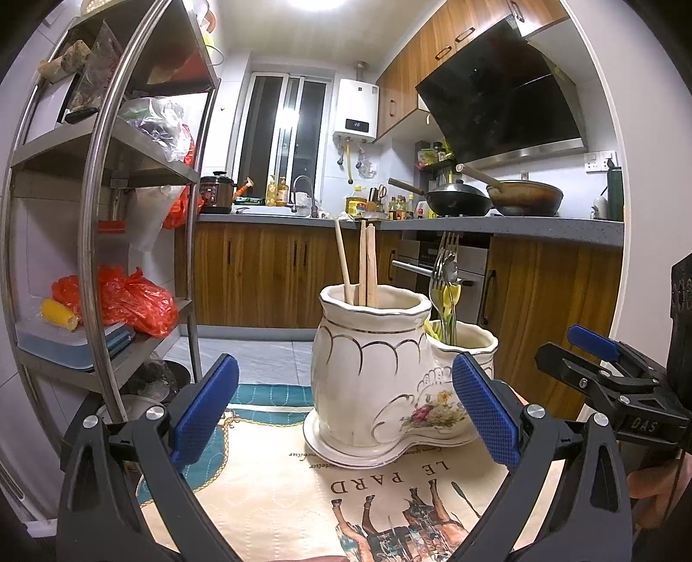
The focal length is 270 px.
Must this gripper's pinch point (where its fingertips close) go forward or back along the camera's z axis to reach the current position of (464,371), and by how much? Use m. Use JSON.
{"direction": "back", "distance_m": 0.030}

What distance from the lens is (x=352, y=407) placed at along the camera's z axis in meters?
0.171

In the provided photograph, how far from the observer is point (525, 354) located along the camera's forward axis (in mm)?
501

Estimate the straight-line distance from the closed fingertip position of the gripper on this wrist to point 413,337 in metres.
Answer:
0.066

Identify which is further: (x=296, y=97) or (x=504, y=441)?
(x=296, y=97)

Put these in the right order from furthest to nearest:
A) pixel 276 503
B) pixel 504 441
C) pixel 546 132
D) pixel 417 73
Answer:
pixel 417 73
pixel 546 132
pixel 276 503
pixel 504 441

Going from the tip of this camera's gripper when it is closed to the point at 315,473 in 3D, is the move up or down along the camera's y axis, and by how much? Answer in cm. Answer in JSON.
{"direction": "down", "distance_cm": 12.8}

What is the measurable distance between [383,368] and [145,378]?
100.5 cm

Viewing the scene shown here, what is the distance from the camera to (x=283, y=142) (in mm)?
2064

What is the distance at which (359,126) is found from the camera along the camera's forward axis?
189.1cm

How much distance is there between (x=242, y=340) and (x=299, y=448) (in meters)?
1.533

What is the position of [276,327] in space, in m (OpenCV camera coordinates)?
(-0.424, 0.275, 1.647)

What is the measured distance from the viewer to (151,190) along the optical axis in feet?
2.338

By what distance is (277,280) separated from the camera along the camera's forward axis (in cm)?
159.1

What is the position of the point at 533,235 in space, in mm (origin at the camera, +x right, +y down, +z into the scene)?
(421, -106, 474)

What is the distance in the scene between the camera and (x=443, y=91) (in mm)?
1124

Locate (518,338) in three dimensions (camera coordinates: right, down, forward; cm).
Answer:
(42.2, 13.2, 52.9)

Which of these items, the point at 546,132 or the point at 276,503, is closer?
the point at 276,503

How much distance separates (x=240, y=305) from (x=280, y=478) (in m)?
1.508

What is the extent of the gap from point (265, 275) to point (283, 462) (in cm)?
145.1

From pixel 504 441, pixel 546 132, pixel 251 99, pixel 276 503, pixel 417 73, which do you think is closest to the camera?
pixel 504 441

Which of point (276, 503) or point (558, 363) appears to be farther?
point (276, 503)

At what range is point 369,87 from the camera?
6.003 feet

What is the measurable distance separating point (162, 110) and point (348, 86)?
1953mm

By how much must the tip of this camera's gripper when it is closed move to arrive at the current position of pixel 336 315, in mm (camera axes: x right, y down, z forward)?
(-4, -14, 45)

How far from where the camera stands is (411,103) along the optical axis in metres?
1.367

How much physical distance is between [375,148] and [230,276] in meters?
1.584
